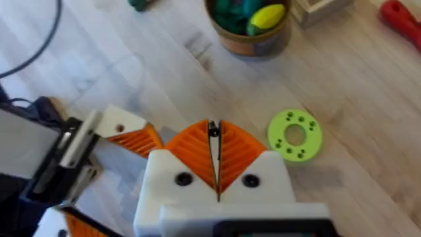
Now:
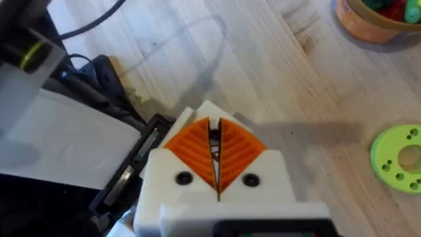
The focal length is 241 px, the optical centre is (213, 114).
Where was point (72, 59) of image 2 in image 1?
[15, 105]
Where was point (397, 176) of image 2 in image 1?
[288, 150]
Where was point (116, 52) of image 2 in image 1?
[55, 93]
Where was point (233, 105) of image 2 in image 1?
[159, 120]
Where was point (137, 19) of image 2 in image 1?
[72, 63]
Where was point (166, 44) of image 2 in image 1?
[98, 80]
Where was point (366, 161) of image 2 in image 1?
[265, 144]
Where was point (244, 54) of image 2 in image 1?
[161, 78]
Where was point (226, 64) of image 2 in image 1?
[148, 88]
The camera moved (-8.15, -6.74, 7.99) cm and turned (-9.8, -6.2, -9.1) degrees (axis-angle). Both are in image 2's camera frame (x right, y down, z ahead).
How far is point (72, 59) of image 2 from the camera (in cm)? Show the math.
In image 1: (15, 105)
Lens distortion: small
With the camera's turn undone = (15, 105) rotated by (9.8, 6.2, 9.1) degrees = (57, 37)
Disparity in y = 37 - 59 = -22 px
Pixels from centre = 37 - 114 = -77 px
Depth = (focal length * move down - pixels from centre * move ahead) / disparity = (241 * (-6.74) - (-77) * 7.99) / (-22) = (-1624.34 - (-615.23)) / (-22) = -1009.11 / (-22) = 45.9 cm
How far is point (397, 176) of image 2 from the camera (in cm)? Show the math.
In image 1: (288, 150)
Lens distortion: small
With the camera's turn undone = (288, 150) rotated by (9.8, 6.2, 9.1) degrees = (313, 123)
Disparity in x = 313 - 397 = -84 px
Pixels from centre = 313 - 213 = 100 px
Depth = (focal length * move right - pixels from centre * move ahead) / disparity = (241 * (-8.15) - 100 * 7.99) / (-84) = (-1964.15 - 799) / (-84) = -2763.15 / (-84) = 32.9 cm
